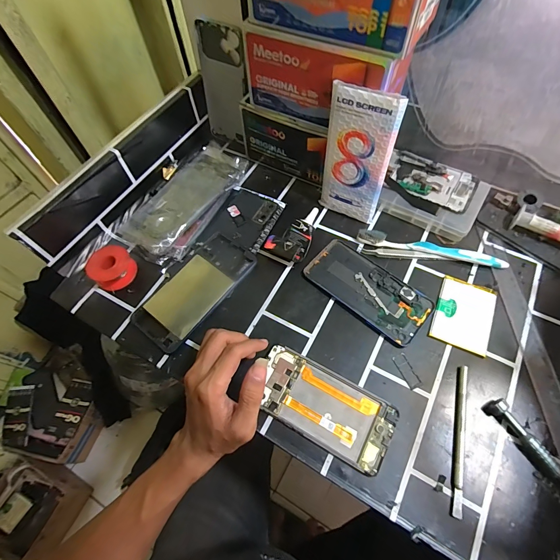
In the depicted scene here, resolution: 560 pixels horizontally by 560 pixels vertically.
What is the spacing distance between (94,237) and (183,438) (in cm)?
29.4

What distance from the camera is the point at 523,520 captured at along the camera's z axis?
289 mm

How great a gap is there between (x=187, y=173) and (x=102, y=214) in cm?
12.9

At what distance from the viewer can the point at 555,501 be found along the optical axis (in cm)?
29.4

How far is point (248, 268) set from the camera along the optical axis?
41.8 cm

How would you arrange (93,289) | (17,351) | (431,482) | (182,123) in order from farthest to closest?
(17,351) > (182,123) > (93,289) > (431,482)

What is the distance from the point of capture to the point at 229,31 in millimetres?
419

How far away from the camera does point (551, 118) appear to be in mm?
362

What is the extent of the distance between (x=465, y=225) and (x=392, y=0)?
0.265 meters

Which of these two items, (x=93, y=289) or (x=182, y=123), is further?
(x=182, y=123)

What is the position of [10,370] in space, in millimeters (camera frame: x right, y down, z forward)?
(-843, 285, 1005)

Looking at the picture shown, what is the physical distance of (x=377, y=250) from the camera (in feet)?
1.392

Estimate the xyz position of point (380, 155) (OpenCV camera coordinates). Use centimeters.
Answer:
(11.6, -14.4, 37.1)

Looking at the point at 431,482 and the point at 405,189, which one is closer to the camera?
the point at 431,482

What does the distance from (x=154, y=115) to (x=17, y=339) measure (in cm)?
94.3

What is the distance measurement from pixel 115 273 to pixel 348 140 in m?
0.327

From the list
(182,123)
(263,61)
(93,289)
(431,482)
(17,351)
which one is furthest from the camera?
(17,351)

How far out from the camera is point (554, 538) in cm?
28.2

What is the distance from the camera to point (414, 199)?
1.430 ft

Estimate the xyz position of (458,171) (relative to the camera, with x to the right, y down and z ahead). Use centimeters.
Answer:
(24.9, -15.1, 44.7)

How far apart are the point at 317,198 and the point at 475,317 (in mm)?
261

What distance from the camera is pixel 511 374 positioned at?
34.9 centimetres

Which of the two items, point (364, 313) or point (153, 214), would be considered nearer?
point (364, 313)
